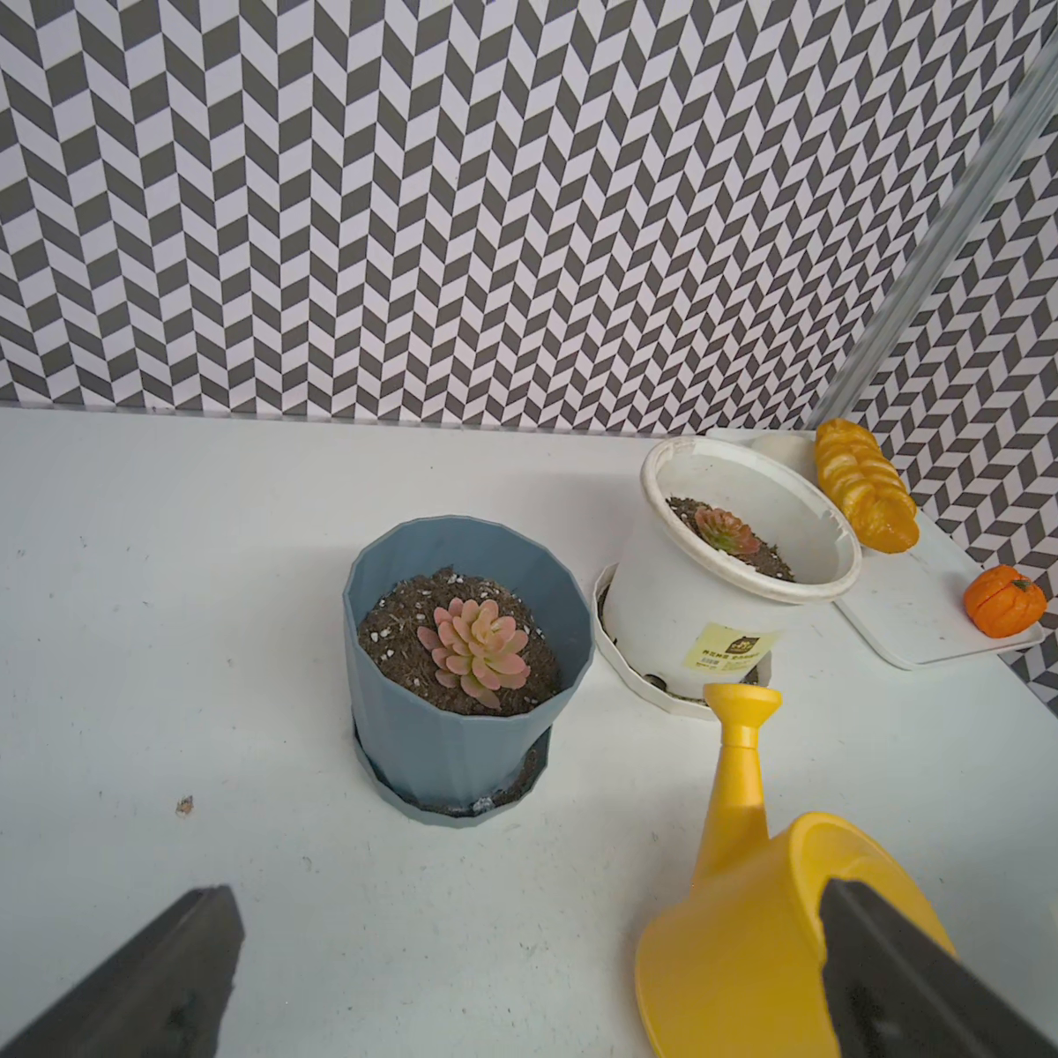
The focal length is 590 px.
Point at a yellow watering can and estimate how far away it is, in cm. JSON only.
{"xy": [732, 953], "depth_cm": 25.5}
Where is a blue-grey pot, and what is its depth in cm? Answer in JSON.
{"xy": [444, 758], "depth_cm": 32.3}
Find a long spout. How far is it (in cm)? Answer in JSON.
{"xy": [738, 831], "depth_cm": 29.1}
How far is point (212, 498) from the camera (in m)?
0.53
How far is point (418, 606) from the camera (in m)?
0.36
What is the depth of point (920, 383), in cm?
78.8
